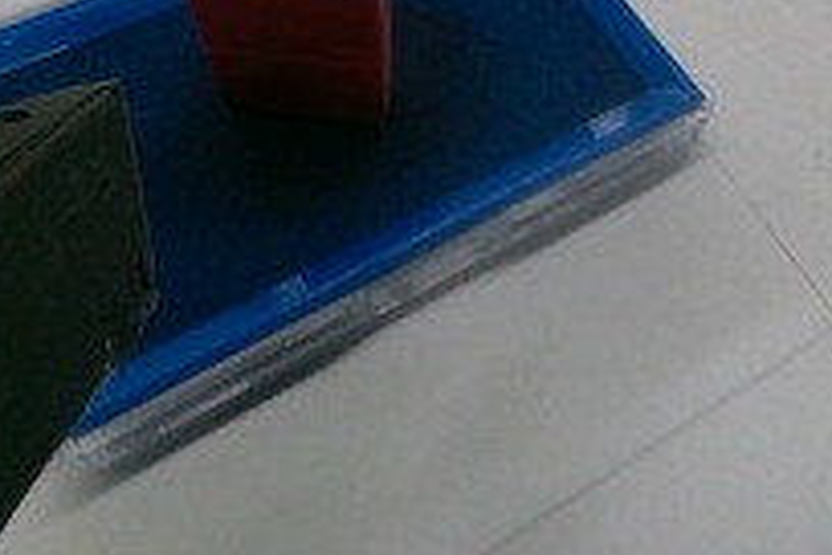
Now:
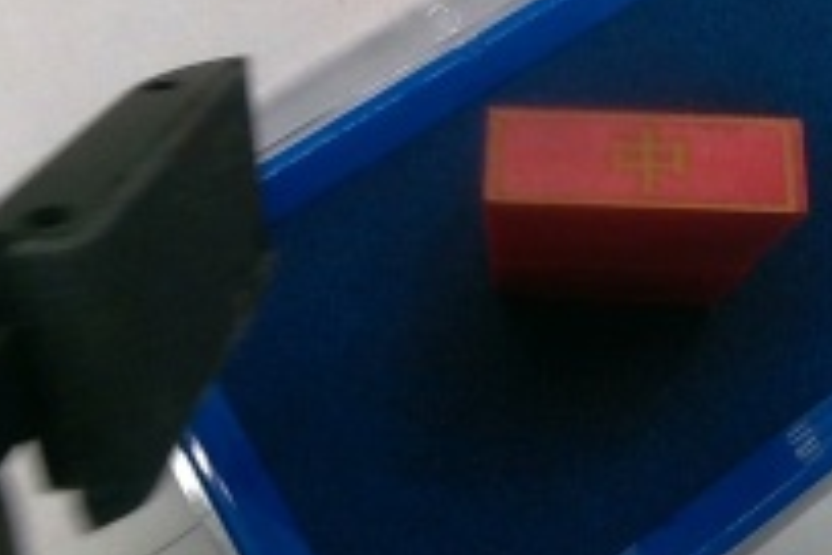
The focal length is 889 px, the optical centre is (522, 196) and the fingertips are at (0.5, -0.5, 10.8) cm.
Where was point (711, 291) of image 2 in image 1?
[376, 109]
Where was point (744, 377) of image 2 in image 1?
[401, 172]
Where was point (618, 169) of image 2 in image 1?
out of view
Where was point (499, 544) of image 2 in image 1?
[199, 267]
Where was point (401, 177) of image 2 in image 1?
[173, 26]
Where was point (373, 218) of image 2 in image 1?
[146, 51]
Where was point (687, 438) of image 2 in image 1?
[352, 208]
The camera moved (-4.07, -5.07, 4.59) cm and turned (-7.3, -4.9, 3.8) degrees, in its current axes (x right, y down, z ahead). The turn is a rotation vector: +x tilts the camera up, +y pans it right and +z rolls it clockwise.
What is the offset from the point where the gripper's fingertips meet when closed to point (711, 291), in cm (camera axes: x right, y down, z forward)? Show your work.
Same point in image 1: (376, 109)
Lens distortion: small
With the camera's turn undone = (376, 109) rotated by (7.3, 4.9, -3.8) degrees = (442, 2)
Shift in y = 2 - 291 = -289 px
Pixels from centre = 2 - 196 = -194 px
Depth = (focal length · move down - pixels from centre · move ahead) / shift = (889 · (-5.07) - (-194) · 4.59) / (-289) = (-4507.23 - (-890.46)) / (-289) = -3616.77 / (-289) = 12.5 cm
Right of the camera = (x - centre x) · depth / focal length = (711 - 522) · 12.5 / 889 = 2.7 cm
Down from the camera = (y - centre y) · depth / focal length = (291 - 196) · 12.5 / 889 = 1.3 cm
From the fingertips = (right, down, depth) - fingertips = (2.7, 1.3, 12.5) - (0.5, -0.5, 10.8) = (2.2, 1.8, 1.7) cm
Would closing now pinch that exact spot? no
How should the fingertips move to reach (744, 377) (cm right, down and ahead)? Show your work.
Same point in image 1: (401, 172)
Lens distortion: small
With the camera's turn undone = (401, 172) rotated by (7.3, 4.9, -3.8) degrees = (472, 64)
Shift in y = 64 - 377 = -313 px
Pixels from centre = 64 - 196 = -132 px
Depth = (focal length · move down - pixels from centre · move ahead) / shift = (889 · (-5.07) - (-132) · 4.59) / (-313) = (-4507.23 - (-605.88)) / (-313) = -3901.35 / (-313) = 12.5 cm
Right of the camera = (x - centre x) · depth / focal length = (744 - 522) · 12.5 / 889 = 3.1 cm
Down from the camera = (y - centre y) · depth / focal length = (377 - 196) · 12.5 / 889 = 2.5 cm
From the fingertips = (right, down, depth) - fingertips = (3.1, 2.5, 12.5) - (0.5, -0.5, 10.8) = (2.6, 3.0, 1.7) cm
Would closing now pinch that exact spot? no
